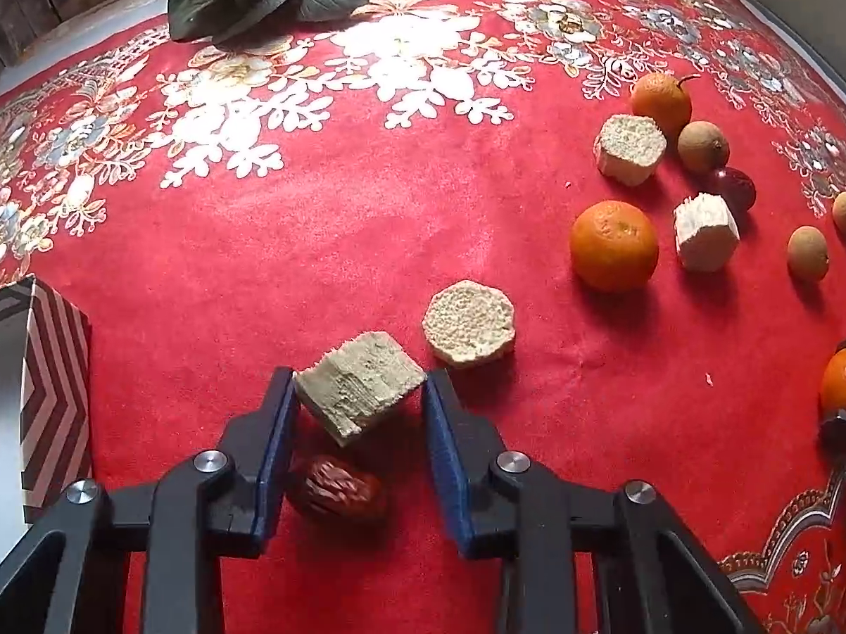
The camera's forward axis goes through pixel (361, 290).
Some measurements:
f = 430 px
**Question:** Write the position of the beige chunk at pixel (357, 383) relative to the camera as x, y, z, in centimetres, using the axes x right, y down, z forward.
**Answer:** [0.0, 2.6, 10.5]

